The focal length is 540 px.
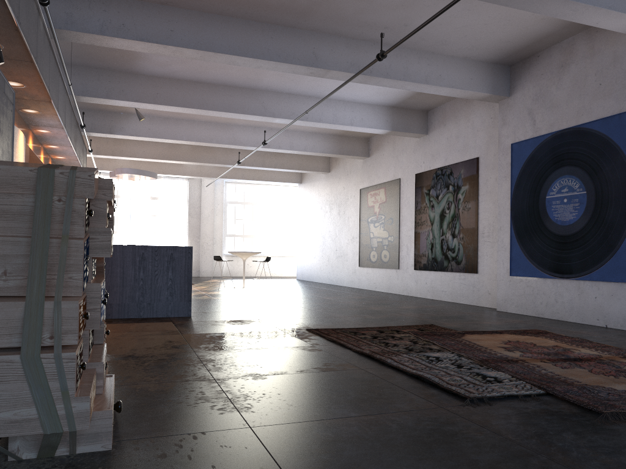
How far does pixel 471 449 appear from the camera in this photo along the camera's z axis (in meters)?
2.40

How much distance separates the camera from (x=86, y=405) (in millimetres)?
2093

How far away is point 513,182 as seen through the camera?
858 cm

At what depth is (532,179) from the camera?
26.9ft

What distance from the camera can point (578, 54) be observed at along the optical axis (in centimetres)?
744

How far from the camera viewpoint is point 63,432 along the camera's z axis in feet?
6.75

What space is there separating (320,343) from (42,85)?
13.9ft

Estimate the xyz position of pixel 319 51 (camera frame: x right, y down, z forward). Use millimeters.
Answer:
(-234, -2712, 7531)

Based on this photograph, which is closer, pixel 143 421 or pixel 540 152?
pixel 143 421

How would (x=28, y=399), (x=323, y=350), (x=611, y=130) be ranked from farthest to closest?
(x=611, y=130)
(x=323, y=350)
(x=28, y=399)

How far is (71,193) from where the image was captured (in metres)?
2.32

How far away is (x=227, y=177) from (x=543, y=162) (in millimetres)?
12608

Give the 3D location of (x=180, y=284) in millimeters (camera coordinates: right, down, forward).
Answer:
(-2109, 524, 7349)

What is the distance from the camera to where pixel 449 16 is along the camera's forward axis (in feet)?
22.9

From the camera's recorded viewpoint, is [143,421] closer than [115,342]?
Yes

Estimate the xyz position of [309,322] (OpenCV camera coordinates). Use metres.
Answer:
(-0.34, 0.98, 6.91)

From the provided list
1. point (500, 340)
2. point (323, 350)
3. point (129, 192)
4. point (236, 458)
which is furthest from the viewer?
point (129, 192)

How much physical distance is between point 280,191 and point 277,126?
9.46 metres

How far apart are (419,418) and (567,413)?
2.81 ft

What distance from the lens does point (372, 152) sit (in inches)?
552

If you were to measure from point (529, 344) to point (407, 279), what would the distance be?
6959mm

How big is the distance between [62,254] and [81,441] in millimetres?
799
